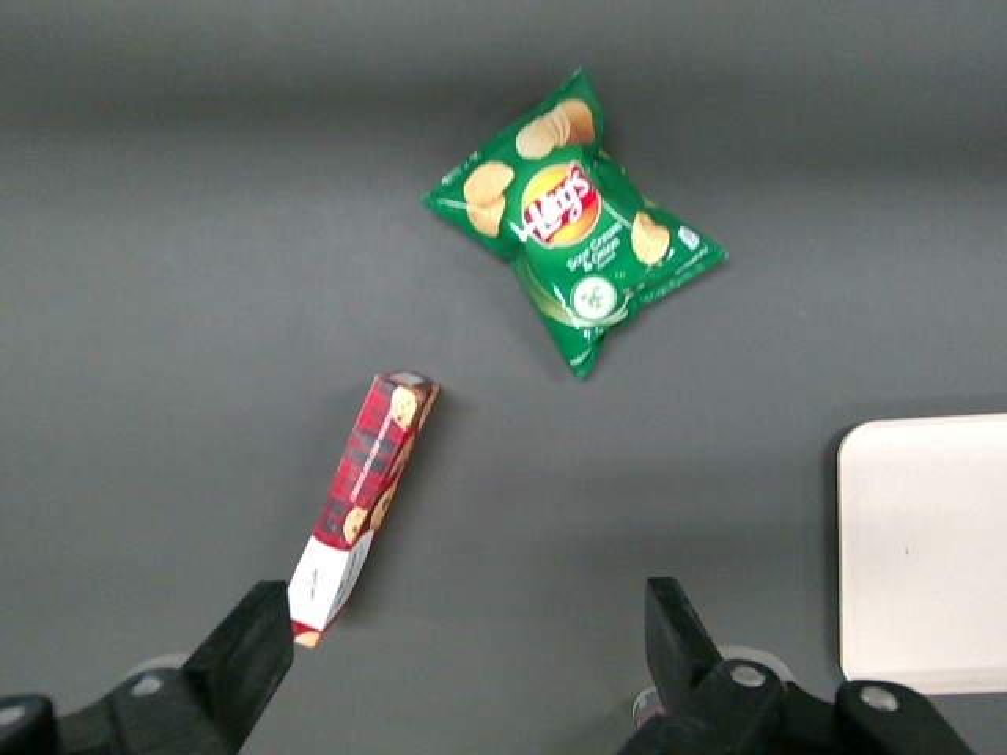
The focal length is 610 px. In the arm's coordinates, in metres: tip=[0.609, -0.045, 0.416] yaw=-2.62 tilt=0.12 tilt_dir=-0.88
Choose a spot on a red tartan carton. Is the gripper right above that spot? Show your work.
Red tartan carton: pixel (400, 400)
Where the gripper would land: (502, 419)
Gap right in the image ~ -0.079 m
Gap up in the image ~ 0.025 m
Image right, in the arm's axes = (cos(yaw), sin(yaw)) = (cos(-2.62), sin(-2.62)) = (-0.867, -0.498)
Image up, in the arm's axes = (-sin(yaw), cos(yaw)) = (0.498, -0.867)
Move = gap right * image right + gap up * image up = -0.079 * (-0.867, -0.498) + 0.025 * (0.498, -0.867) = (0.081, 0.018) m
Target = tip + move = (0.609, -0.045) + (0.081, 0.018) = (0.690, -0.027) m
Length of the move = sqrt(0.081**2 + 0.018**2) = 0.083 m
Lined up (within 0.02 m)? 0.083 >= 0.02, so no
